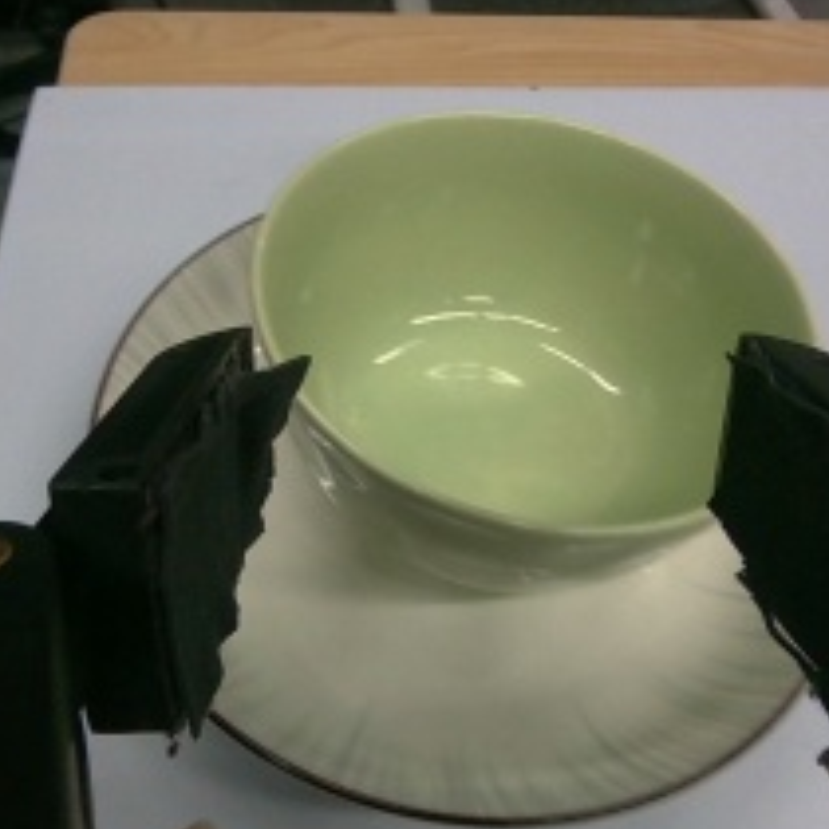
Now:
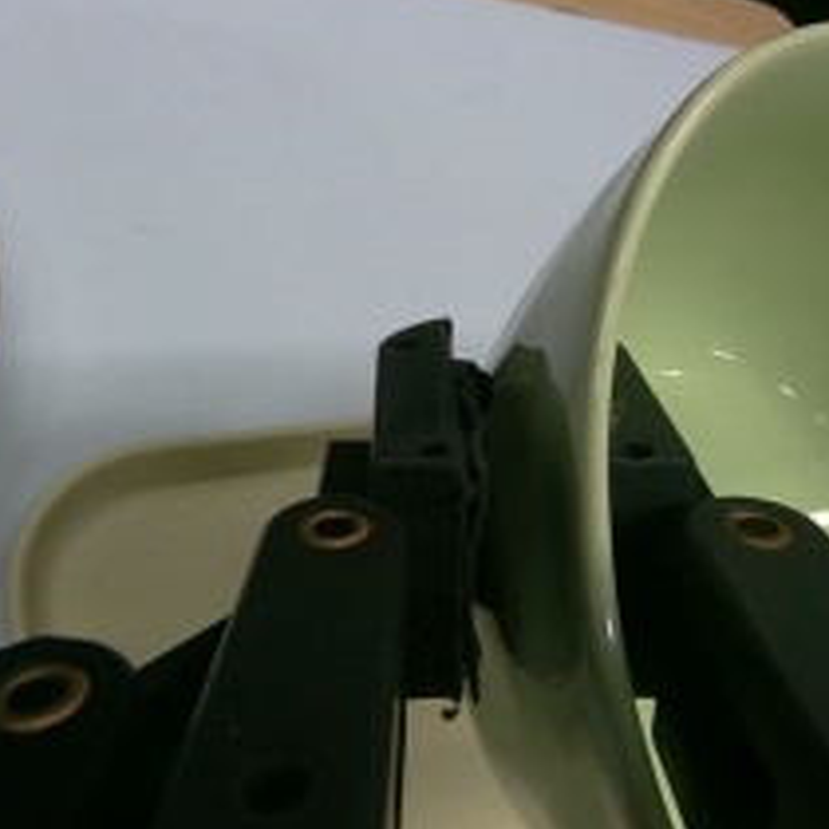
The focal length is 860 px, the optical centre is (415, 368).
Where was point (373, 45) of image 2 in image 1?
out of view
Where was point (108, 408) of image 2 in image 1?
out of view
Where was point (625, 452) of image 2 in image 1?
on the gripper
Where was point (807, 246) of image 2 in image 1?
out of view
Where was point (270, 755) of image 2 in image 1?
on the gripper
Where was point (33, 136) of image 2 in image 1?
hidden
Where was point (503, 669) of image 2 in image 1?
on the gripper
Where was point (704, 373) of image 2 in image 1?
out of view
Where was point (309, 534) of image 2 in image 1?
on the gripper
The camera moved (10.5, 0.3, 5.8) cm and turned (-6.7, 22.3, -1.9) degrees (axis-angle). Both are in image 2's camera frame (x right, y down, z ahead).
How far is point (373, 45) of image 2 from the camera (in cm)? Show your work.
Same point in image 1: out of view, so can't triangulate
Estimated depth ≈ 35.3 cm
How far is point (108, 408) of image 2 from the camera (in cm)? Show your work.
Same point in image 1: out of view, so can't triangulate
Estimated depth ≈ 21.6 cm
